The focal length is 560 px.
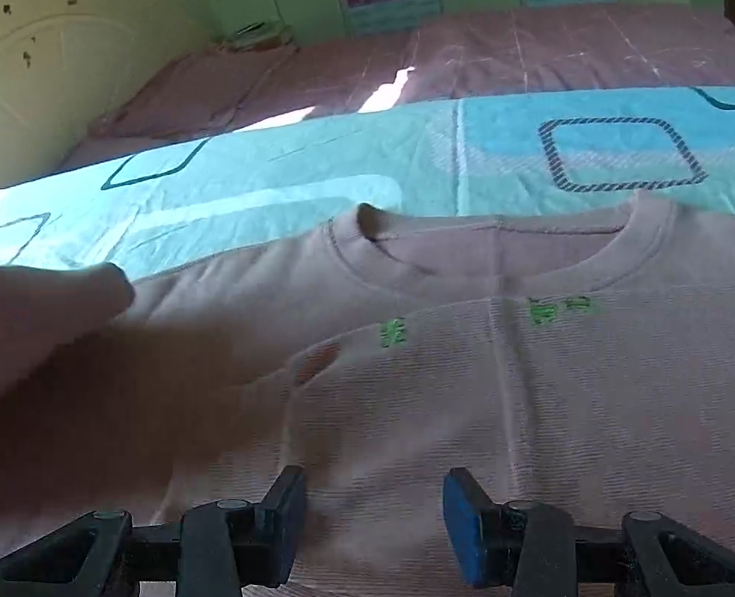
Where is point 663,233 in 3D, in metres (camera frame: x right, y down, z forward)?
(0.161, -0.039, 0.274)

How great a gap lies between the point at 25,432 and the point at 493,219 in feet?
0.973

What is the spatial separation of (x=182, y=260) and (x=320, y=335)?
150mm

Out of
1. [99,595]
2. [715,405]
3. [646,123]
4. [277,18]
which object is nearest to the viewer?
[99,595]

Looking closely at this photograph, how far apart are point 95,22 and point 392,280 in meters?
1.718

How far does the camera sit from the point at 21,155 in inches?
48.47

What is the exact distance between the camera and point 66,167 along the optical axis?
52.50 inches

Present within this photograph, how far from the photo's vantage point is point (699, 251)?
260 millimetres

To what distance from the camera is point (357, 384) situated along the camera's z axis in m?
0.235

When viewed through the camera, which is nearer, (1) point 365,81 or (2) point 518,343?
(2) point 518,343

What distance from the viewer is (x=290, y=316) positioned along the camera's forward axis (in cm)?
29.5

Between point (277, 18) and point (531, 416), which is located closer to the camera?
point (531, 416)

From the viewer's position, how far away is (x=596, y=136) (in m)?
0.379

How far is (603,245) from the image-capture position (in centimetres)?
28.1

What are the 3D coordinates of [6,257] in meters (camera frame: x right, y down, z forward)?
(-0.356, -0.048, 0.470)

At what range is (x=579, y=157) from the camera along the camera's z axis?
361mm

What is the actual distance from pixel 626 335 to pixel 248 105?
1464 mm

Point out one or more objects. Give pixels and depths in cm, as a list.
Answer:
- blue patterned sheet [624, 129]: 37.9 cm
- pink long-sleeved shirt [639, 398]: 20.5 cm
- cream headboard [3, 84]: 114.6 cm
